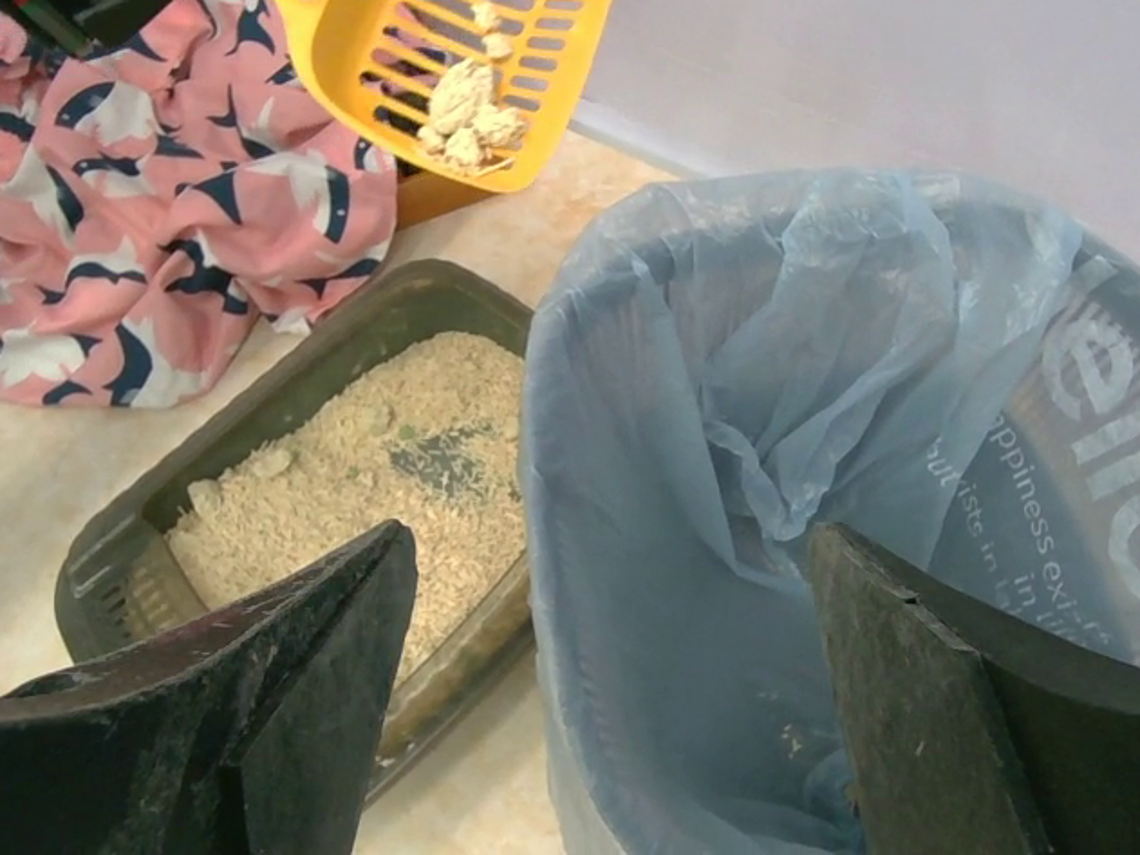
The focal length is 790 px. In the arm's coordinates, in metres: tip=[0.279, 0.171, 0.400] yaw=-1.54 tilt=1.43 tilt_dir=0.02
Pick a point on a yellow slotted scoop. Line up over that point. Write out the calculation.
Yellow slotted scoop: pixel (351, 24)
Going straight down, the gripper lands at: (614, 671)
Offset right in the picture ≈ -0.103 m
Offset up in the picture ≈ 0.227 m
Picture right, in the arm's axes = (cos(yaw), sin(yaw)) = (cos(-1.54), sin(-1.54)) = (0.031, -1.000)
Picture up, in the arm's axes = (-sin(yaw), cos(yaw)) = (1.000, 0.031)
Move = offset right × picture right + offset up × picture up = -0.103 × (0.031, -1.000) + 0.227 × (1.000, 0.031) = (0.224, 0.110) m
New position = tip + move = (0.279, 0.171) + (0.224, 0.110) = (0.503, 0.281) m
Length of the move = √(0.224² + 0.110²) = 0.250 m
Lined up to begin with (within 0.02 m)? 0.250 ≥ 0.02, so no
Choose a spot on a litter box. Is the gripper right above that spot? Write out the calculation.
Litter box: pixel (127, 597)
Going straight down, the gripper lands at: (614, 671)
Offset right in the picture ≈ -0.292 m
Offset up in the picture ≈ 0.100 m
Picture right, in the arm's axes = (cos(yaw), sin(yaw)) = (cos(-1.54), sin(-1.54)) = (0.031, -1.000)
Picture up, in the arm's axes = (-sin(yaw), cos(yaw)) = (1.000, 0.031)
Move = offset right × picture right + offset up × picture up = -0.292 × (0.031, -1.000) + 0.100 × (1.000, 0.031) = (0.091, 0.295) m
New position = tip + move = (0.279, 0.171) + (0.091, 0.295) = (0.370, 0.466) m
Length of the move = √(0.091² + 0.295²) = 0.309 m
Lined up (within 0.02 m)? 0.309 ≥ 0.02, so no
